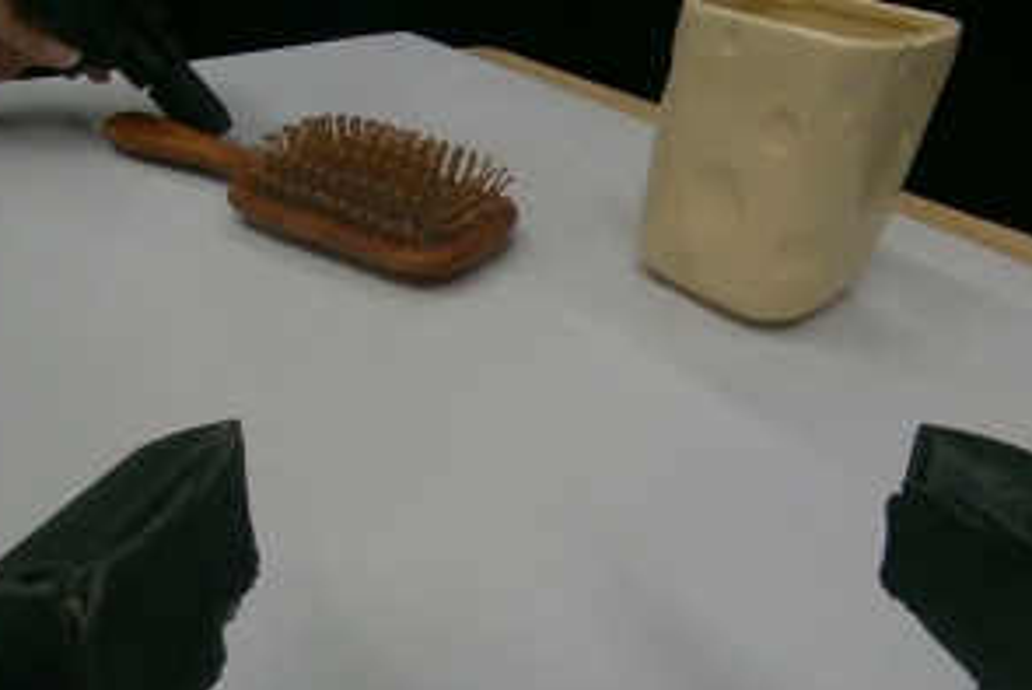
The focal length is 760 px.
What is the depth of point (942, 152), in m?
1.628
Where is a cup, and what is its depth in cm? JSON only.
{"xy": [806, 78], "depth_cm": 25.1}
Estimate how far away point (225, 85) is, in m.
0.521
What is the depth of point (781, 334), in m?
0.313
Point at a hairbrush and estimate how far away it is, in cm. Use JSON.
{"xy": [348, 183], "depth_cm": 33.0}
